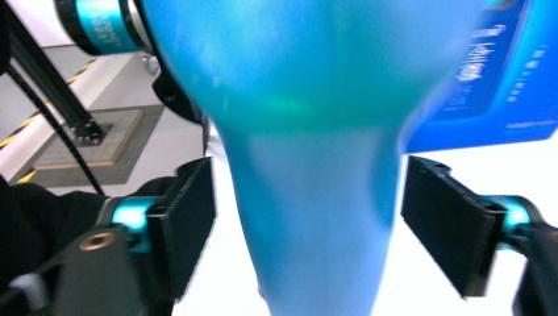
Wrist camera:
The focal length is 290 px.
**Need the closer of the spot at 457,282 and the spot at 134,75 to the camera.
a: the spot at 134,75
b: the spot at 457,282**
b

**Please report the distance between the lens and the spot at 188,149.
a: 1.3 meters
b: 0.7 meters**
a

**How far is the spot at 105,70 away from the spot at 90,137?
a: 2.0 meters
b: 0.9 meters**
b

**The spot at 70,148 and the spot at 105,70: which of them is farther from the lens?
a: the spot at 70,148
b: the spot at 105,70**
b

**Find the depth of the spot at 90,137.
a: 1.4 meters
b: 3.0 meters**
a

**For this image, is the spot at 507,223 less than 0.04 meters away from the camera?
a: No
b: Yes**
a

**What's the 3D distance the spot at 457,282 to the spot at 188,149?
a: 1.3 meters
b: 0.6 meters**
a

